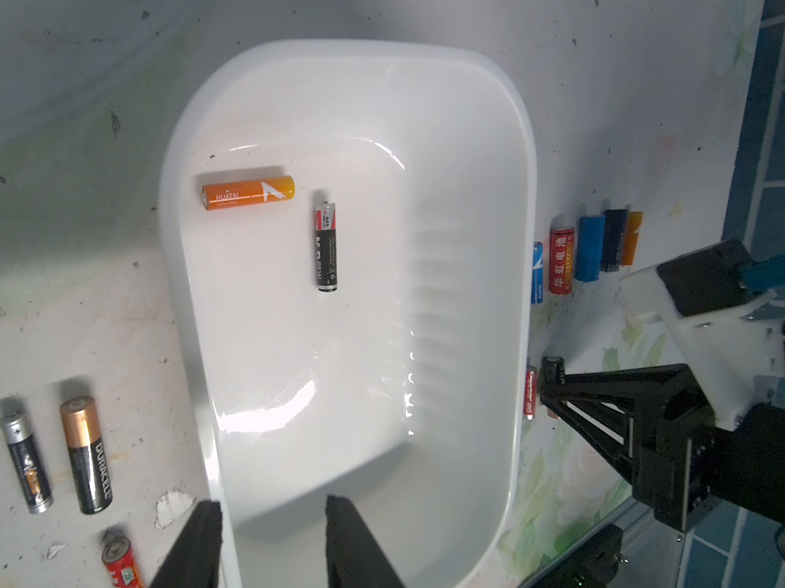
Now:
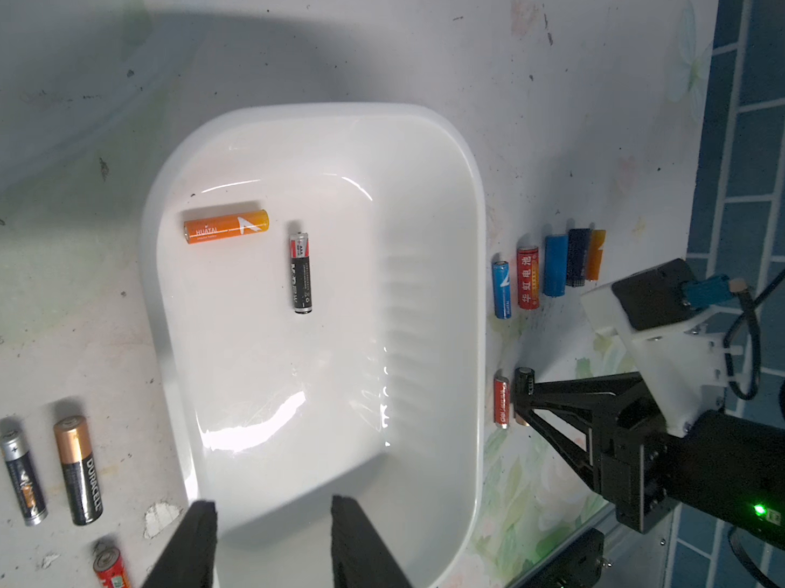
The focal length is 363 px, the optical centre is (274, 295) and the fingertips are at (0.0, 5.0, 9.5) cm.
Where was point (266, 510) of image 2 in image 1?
[284, 501]
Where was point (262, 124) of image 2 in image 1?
[293, 62]
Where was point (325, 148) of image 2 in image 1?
[358, 105]
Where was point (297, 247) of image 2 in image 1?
[323, 218]
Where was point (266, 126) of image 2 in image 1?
[297, 67]
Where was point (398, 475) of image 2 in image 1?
[421, 467]
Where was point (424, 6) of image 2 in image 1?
out of view
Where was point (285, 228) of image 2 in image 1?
[310, 197]
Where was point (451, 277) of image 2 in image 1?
[492, 253]
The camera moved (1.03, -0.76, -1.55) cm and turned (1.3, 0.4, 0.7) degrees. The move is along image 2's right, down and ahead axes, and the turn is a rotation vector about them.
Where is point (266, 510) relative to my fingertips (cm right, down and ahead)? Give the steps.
Match in image 1: (284, 501)
Lens distortion: small
With the camera's turn undone = (284, 501) rotated by (-1.3, -0.4, -0.7) degrees = (284, 512)
Disparity in x = 284 − 266 = 18 px
Pixels from centre = 284 − 274 = 10 px
Depth = (focal length × move right − pixels from centre × move ahead) ÷ disparity = (363 × 1.03 − 10 × (-1.55)) ÷ 18 = (373.89 − (-15.5)) ÷ 18 = 389.39 ÷ 18 = 21.6 cm
Right of the camera ≈ -0.4 cm
Down from the camera ≈ 11.9 cm
From the fingertips = (right, down, depth) − fingertips = (-0.4, 11.9, 21.6) − (0.0, 5.0, 9.5) = (-0.4, 6.9, 12.1) cm
Between the fingers? no
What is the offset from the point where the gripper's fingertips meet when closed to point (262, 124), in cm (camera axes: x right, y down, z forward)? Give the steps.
Match in image 1: (293, 62)
Lens distortion: small
With the camera's turn undone = (293, 62) rotated by (-1.3, -0.4, -0.7) degrees = (287, 73)
Disparity in y = 73 − 124 = -51 px
Pixels from centre = 73 − 295 = -222 px
Depth = (focal length × move down − pixels from centre × move ahead) ÷ disparity = (363 × (-0.76) − (-222) × (-1.55)) ÷ (-51) = (-275.88 − 344.1) ÷ (-51) = -619.98 ÷ (-51) = 12.2 cm
Right of the camera ≈ -0.4 cm
Down from the camera ≈ -5.4 cm
From the fingertips = (right, down, depth) − fingertips = (-0.4, -5.4, 12.2) − (0.0, 5.0, 9.5) = (-0.4, -10.4, 2.7) cm
Between the fingers? no
